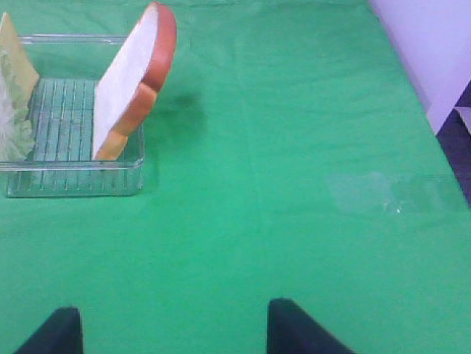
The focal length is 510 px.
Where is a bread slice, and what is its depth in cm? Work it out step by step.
Location: (126, 92)
Opposite edges: (92, 145), (174, 18)
Size in pixels = sqrt((174 - 92)**2 + (145 - 18)**2) = 151 px
Real size ~ 13.9 cm
Distance = focal length * real size / size in pixels = 510 * 13.9 / 151 = 46.9 cm
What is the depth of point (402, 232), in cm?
45.3
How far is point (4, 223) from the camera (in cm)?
43.4
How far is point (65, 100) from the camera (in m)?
0.543
